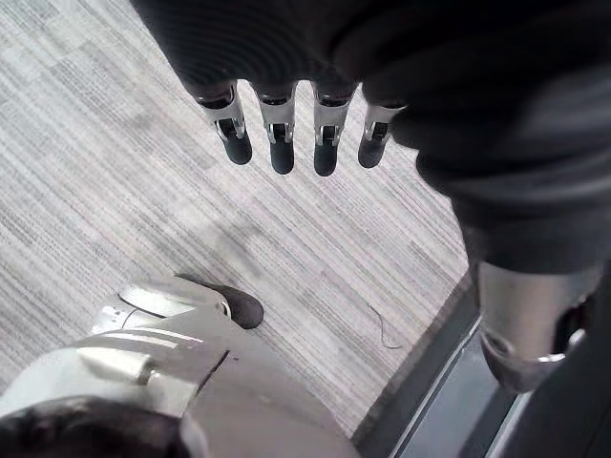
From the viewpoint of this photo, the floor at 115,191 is 0.531 metres away.
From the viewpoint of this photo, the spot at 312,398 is 0.184 metres away.
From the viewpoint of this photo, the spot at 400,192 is 0.654 metres away.
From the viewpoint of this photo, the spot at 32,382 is 0.128 metres away.
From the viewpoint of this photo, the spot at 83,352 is 0.136 metres away.
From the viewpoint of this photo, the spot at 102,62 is 0.551 metres away.
